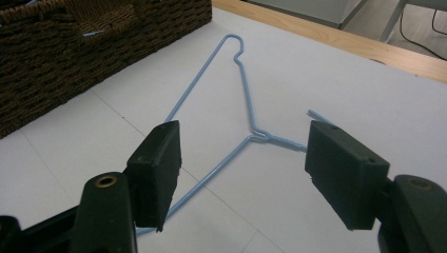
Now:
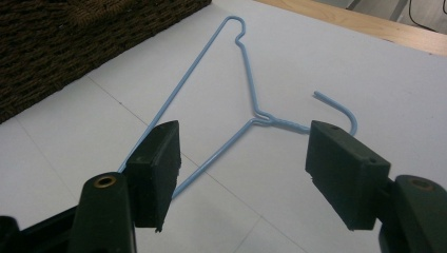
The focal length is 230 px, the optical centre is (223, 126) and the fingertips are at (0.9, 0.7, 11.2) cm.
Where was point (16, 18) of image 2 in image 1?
[28, 37]
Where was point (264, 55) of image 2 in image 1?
[261, 73]
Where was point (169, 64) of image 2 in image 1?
[170, 80]
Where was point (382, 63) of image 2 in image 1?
[372, 84]
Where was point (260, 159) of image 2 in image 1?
[258, 175]
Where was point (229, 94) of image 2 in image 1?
[227, 111]
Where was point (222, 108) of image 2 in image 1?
[221, 124]
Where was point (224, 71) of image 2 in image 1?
[223, 88]
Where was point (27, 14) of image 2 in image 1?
[39, 33]
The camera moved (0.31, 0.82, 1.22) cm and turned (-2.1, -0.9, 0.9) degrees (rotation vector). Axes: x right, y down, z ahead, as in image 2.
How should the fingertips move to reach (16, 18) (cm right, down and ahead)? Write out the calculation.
Same point in image 1: (28, 37)
Lens distortion: small
With the camera's turn undone = (28, 37) rotated by (2.1, 0.9, -0.9) degrees = (30, 31)
Parallax in x = 30 - 16 = 14 px
Pixels from centre = 30 - 223 = -193 px
Depth = (focal length * move right - pixels from centre * move ahead) / parallax = (230 * 0.31 - (-193) * 1.22) / 14 = (71.3 - (-235.46)) / 14 = 306.76 / 14 = 21.9 cm
Right of the camera = (x - centre x) * depth / focal length = (16 - 223) * 21.9 / 230 = -19.7 cm
Down from the camera = (y - centre y) * depth / focal length = (18 - 126) * 21.9 / 230 = -10.3 cm
From the fingertips = (right, down, depth) - fingertips = (-19.7, -10.3, 21.9) - (0.9, 0.7, 11.2) = (-20.6, -11.0, 10.7) cm
Would the fingertips close on that exact spot? no
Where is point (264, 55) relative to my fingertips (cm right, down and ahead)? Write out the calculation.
Same point in image 1: (261, 73)
Lens distortion: small
With the camera's turn undone = (261, 73) rotated by (2.1, 0.9, -0.9) degrees = (264, 63)
Parallax in y = 63 - 55 = 8 px, too small to triangulate
Depth: about 30.7 cm
Right of the camera = (x - centre x) * depth / focal length = (264 - 223) * 30.7 / 230 = 5.5 cm
Down from the camera = (y - centre y) * depth / focal length = (55 - 126) * 30.7 / 230 = -9.5 cm
From the fingertips = (right, down, depth) - fingertips = (5.5, -9.5, 30.7) - (0.9, 0.7, 11.2) = (4.6, -10.2, 19.5) cm
Would the fingertips close on that exact spot? no
